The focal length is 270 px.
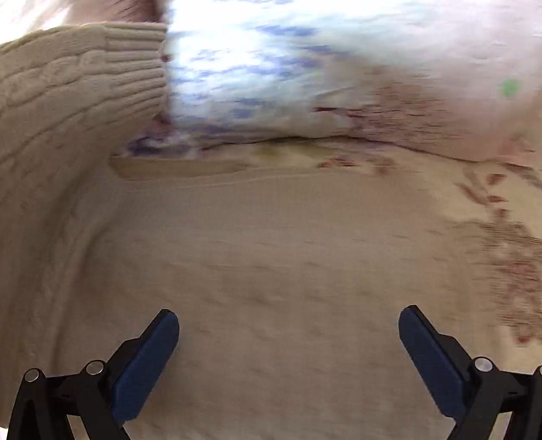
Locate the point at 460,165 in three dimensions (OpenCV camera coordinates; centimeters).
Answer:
(19.8, -6.1, 22.4)

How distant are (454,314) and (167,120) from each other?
0.280 metres

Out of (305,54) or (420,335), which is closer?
(420,335)

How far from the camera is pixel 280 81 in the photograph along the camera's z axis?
0.579 ft

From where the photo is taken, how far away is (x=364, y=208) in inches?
7.46

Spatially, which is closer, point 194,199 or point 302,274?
point 302,274

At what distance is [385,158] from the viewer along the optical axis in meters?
0.222

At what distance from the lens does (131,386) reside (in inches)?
2.49

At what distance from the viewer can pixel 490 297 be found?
0.458 ft

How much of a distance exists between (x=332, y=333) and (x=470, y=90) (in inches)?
8.05

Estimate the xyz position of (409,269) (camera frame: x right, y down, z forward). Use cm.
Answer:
(9.2, 3.2, 15.6)

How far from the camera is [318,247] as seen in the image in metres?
0.167

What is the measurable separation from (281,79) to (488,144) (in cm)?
21.0

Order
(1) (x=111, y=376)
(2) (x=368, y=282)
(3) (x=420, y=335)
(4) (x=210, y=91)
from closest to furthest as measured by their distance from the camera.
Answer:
(1) (x=111, y=376) < (3) (x=420, y=335) < (2) (x=368, y=282) < (4) (x=210, y=91)

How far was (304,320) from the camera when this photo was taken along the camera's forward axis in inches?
5.35

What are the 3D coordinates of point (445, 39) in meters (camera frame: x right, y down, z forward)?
(0.115, -0.126, 0.119)

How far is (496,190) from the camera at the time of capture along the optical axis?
207 mm

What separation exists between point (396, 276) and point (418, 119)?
0.435 ft

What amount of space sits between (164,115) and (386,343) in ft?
0.823

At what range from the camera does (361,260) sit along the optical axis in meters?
0.161

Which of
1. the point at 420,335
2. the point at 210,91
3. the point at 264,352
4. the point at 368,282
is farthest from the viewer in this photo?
the point at 210,91

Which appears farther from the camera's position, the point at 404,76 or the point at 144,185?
the point at 144,185

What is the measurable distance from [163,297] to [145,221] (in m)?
0.067
